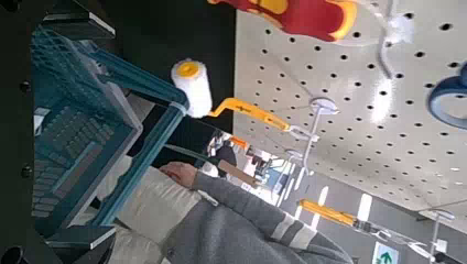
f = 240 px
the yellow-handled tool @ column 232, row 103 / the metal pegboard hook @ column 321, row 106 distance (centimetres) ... 12.0
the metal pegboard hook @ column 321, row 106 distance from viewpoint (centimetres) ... 32.4
